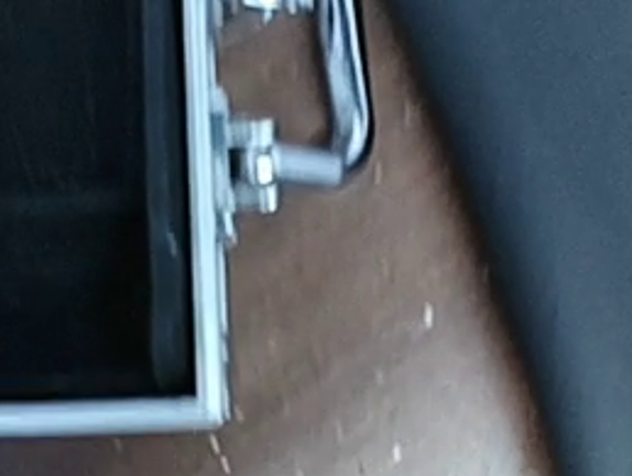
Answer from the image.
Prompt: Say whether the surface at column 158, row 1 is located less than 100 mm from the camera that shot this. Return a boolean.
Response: False

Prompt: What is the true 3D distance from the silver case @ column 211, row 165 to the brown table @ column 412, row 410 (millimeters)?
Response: 79 mm

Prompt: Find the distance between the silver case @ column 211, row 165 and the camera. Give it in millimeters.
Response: 175 mm

